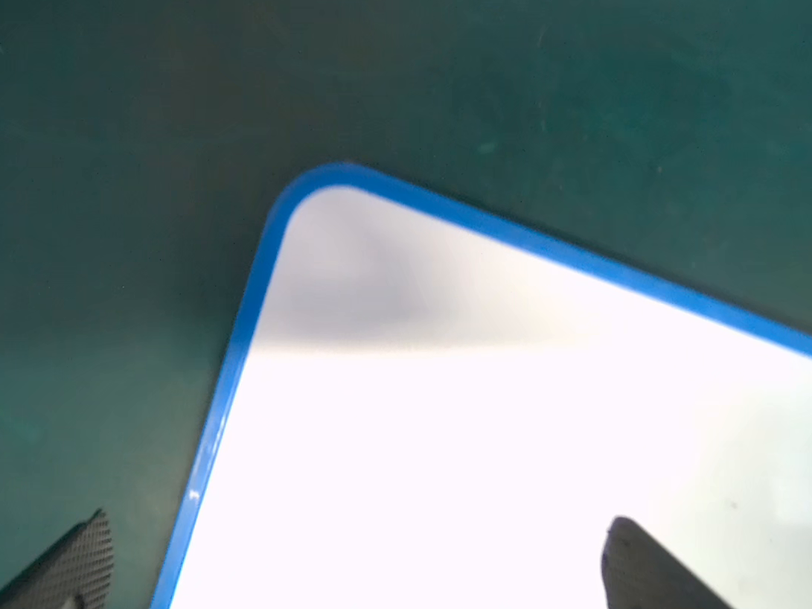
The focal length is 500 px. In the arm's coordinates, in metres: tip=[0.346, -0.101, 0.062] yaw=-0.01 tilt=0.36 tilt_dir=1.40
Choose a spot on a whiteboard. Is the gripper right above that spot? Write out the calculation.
Whiteboard: at (478, 392)
Going straight down, the gripper lands at: (343, 404)
Offset right in the picture ≈ 0.040 m
Offset up in the picture ≈ 0.002 m
Picture right, in the arm's axes = (cos(yaw), sin(yaw)) = (cos(-0.01), sin(-0.01)) = (1.000, -0.010)
Picture up, in the arm's axes = (-sin(yaw), cos(yaw)) = (0.010, 1.000)
Move = offset right × picture right + offset up × picture up = 0.040 × (1.000, -0.010) + 0.002 × (0.010, 1.000) = (0.040, 0.002) m
Target = tip + move = (0.346, -0.101) + (0.040, 0.002) = (0.386, -0.099) m
Length of the move = √(0.040² + 0.002²) = 0.040 m
Lined up (within 0.02 m)? 0.040 ≥ 0.02, so no
